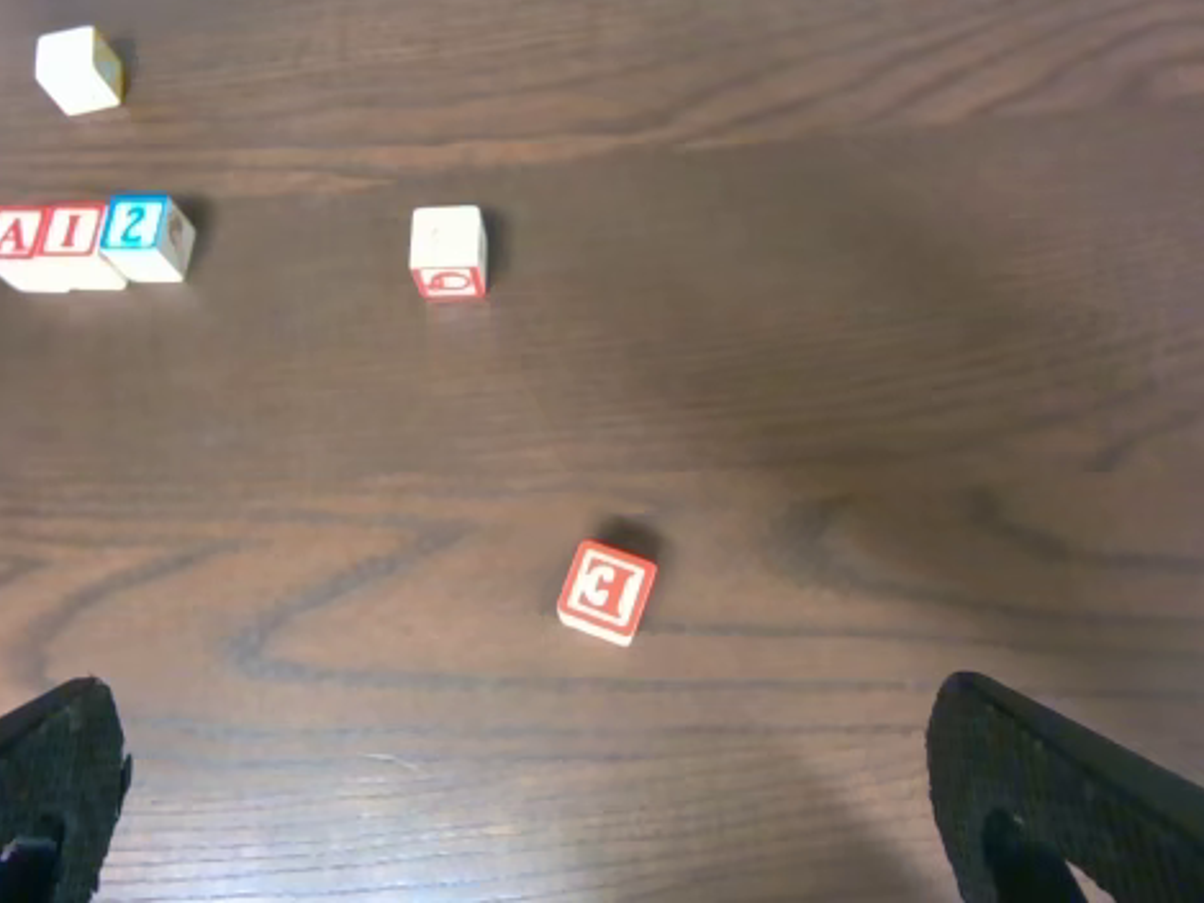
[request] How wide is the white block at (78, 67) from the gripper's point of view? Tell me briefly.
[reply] Something like 42 mm.
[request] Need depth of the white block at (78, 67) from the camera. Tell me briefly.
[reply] Its depth is about 426 mm.
